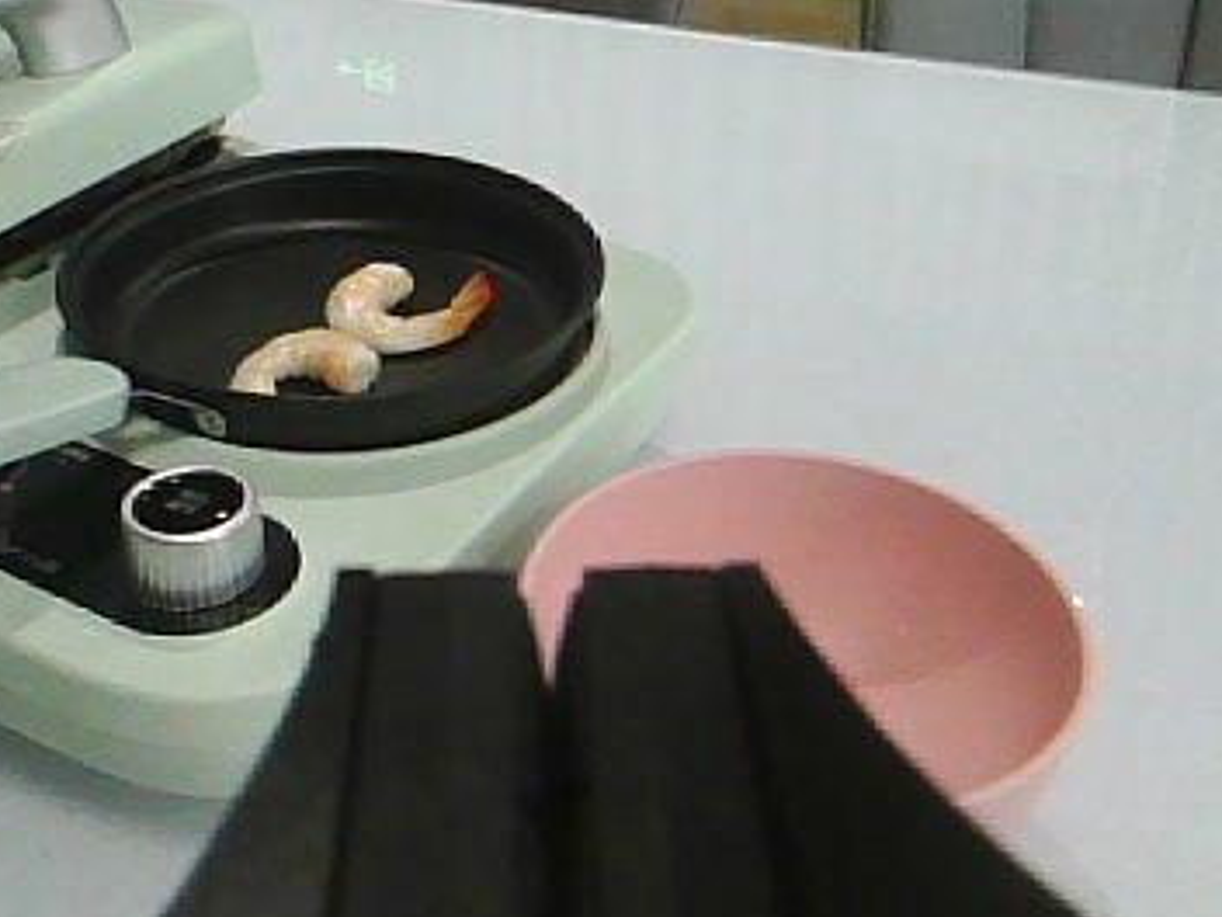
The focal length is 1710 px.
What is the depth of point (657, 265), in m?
0.56
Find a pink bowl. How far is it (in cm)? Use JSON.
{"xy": [956, 637], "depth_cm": 42.0}
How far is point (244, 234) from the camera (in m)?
0.57
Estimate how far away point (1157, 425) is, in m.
0.59
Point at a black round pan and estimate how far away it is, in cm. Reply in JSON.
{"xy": [223, 258], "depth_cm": 56.2}
